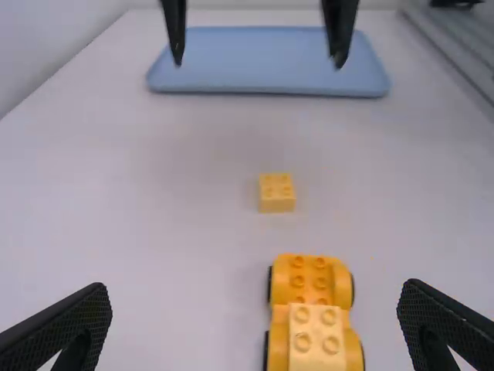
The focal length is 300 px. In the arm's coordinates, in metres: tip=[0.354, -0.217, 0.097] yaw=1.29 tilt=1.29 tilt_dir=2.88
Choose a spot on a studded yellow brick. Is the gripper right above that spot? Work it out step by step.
Studded yellow brick: pixel (276, 191)
Where the gripper would land: below the image
Gap right in the image ~ 0.014 m
Gap up in the image ~ 0.163 m
Image right, in the arm's axes = (cos(yaw), sin(yaw)) = (cos(1.29), sin(1.29)) = (0.277, 0.961)
Image up, in the arm's axes = (-sin(yaw), cos(yaw)) = (-0.961, 0.277)
Move = gap right * image right + gap up * image up = 0.014 * (0.277, 0.961) + 0.163 * (-0.961, 0.277) = (-0.153, 0.059) m
Goal = tip + move = (0.354, -0.217) + (-0.153, 0.059) = (0.201, -0.158) m
Length of the move = sqrt((-0.153)**2 + 0.059**2) = 0.164 m
Lined up (within 0.02 m)? 0.164 >= 0.02, so no
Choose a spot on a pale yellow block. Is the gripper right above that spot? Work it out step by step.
Pale yellow block: pixel (316, 343)
Where the gripper would land: below the image
Gap right in the image ~ 0.029 m
Gap up in the image ~ 0.021 m
Image right, in the arm's axes = (cos(yaw), sin(yaw)) = (cos(1.29), sin(1.29)) = (0.277, 0.961)
Image up, in the arm's axes = (-sin(yaw), cos(yaw)) = (-0.961, 0.277)
Move = gap right * image right + gap up * image up = 0.029 * (0.277, 0.961) + 0.021 * (-0.961, 0.277) = (-0.012, 0.034) m
Goal = tip + move = (0.354, -0.217) + (-0.012, 0.034) = (0.342, -0.183) m
Length of the move = sqrt((-0.012)**2 + 0.034**2) = 0.036 m
Lined up (within 0.02 m)? 0.036 >= 0.02, so no
